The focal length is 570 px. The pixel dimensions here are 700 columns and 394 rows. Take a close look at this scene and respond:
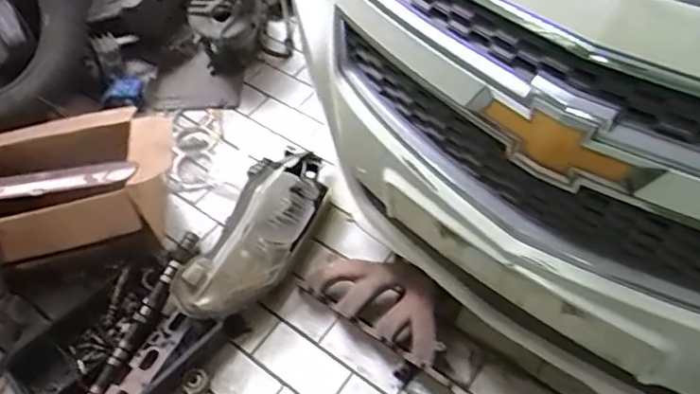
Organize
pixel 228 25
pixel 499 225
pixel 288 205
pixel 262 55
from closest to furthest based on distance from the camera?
pixel 499 225 → pixel 288 205 → pixel 228 25 → pixel 262 55

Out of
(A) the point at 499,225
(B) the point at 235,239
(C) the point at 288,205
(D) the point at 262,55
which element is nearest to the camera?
(A) the point at 499,225

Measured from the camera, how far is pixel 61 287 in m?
1.287

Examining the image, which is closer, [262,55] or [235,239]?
[235,239]

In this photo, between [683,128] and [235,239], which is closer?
[683,128]

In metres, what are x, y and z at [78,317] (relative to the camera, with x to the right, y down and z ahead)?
(-0.599, 0.267, 1.267)

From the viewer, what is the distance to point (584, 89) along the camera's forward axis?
0.670 meters

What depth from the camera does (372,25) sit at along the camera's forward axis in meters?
0.854

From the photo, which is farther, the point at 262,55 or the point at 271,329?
the point at 262,55

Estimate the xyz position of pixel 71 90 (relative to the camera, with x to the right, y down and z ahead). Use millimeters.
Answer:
(-776, -296, 1595)

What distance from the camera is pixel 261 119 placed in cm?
161.3

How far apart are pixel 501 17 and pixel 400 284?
66.4 cm

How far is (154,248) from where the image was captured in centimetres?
130.6

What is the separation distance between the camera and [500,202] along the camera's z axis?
0.834 meters

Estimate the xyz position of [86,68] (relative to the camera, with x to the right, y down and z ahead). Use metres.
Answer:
(-0.737, -0.359, 1.602)

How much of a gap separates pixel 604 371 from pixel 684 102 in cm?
47.9

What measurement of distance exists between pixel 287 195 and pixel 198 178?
0.331m

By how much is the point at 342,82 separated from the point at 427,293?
494 millimetres

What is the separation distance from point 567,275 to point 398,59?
381 millimetres

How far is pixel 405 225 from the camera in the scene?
3.381ft

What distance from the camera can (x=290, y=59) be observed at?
171.2cm

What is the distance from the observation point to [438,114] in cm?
85.1

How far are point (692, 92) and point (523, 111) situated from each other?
18.0cm
